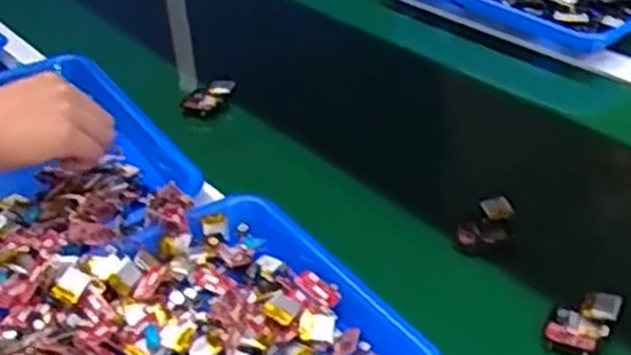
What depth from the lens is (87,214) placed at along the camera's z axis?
0.61 m

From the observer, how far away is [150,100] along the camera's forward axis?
1.56m

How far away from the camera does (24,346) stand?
20.09 inches

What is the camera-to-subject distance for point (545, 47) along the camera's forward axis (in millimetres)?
867

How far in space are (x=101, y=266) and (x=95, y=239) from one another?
1.22 inches

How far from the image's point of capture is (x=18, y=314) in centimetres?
55.9

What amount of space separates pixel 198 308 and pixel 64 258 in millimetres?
95

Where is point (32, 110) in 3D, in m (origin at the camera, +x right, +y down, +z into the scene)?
(-0.198, -0.047, 0.604)

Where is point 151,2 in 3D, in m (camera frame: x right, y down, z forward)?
(-0.293, -0.314, 1.525)

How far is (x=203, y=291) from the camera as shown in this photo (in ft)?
1.87

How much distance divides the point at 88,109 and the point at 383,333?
0.937 ft

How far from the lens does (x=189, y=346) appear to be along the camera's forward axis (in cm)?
52.3

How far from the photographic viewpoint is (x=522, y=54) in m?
0.90

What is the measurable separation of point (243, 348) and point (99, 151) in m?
0.22

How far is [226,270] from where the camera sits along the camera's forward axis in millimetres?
582

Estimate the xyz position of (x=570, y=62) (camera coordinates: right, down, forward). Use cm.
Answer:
(25.9, -11.7, 83.6)
